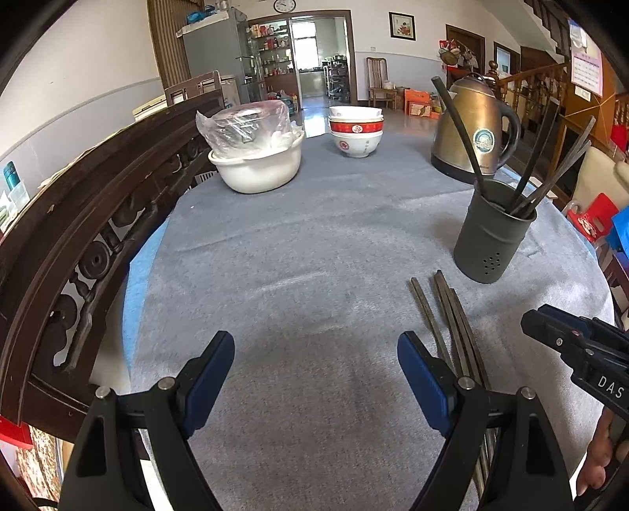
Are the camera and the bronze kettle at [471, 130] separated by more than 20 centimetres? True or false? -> True.
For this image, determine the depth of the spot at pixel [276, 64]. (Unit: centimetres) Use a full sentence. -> From where the picture was taken, the spot at pixel [276, 64] is about 303.5 centimetres away.
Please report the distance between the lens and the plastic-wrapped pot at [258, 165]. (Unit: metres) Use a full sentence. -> From where the picture was taken, the plastic-wrapped pot at [258, 165] is about 0.363 metres away.
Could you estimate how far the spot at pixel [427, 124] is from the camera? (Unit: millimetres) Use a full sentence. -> The spot at pixel [427, 124] has a depth from the camera of 2829 millimetres.
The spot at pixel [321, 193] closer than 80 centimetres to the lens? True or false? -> True.
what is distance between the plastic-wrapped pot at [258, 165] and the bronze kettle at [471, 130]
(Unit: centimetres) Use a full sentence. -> The bronze kettle at [471, 130] lies at a distance from the plastic-wrapped pot at [258, 165] of about 40.3 centimetres.
